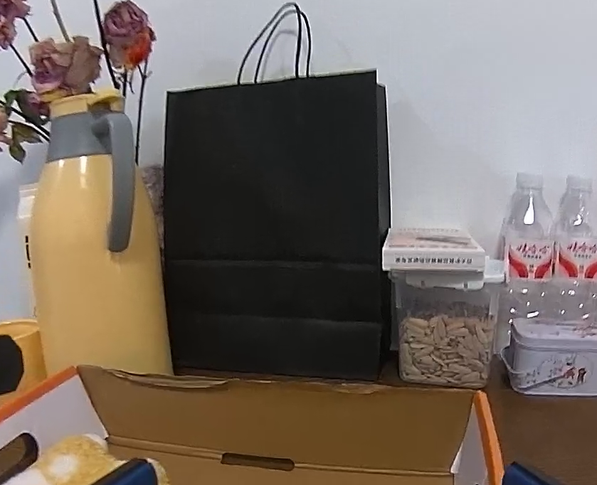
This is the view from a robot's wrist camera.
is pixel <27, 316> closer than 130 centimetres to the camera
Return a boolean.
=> True
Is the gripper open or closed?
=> It appears to be open.
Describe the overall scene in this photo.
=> A table against a pale wall holds a yellow jug with a grey handle, a black paper bag, a clear container with a small item on top, two clear bottles and a white decorated tin. Dried-looking flowers stand at the upper left. In the foreground is an open cardboard box with orange edges, with something fluffy and yellow-and-white at the lower left.
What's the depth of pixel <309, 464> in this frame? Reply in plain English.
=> 37.1 centimetres or so.
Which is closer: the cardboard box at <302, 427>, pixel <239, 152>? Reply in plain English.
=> The closer one is the cardboard box at <302, 427>.
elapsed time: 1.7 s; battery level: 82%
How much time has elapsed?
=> The elapsed time is 1.7 s.
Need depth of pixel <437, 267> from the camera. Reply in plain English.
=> 48.1 centimetres from the camera.
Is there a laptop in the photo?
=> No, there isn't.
